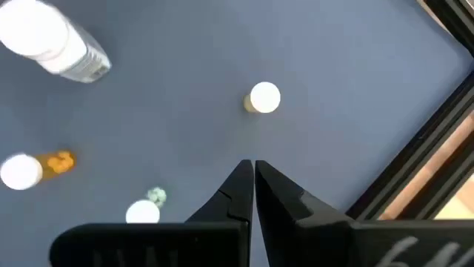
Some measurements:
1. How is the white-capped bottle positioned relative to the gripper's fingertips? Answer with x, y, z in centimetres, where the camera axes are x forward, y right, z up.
(6.1, -14.9, 8.7)
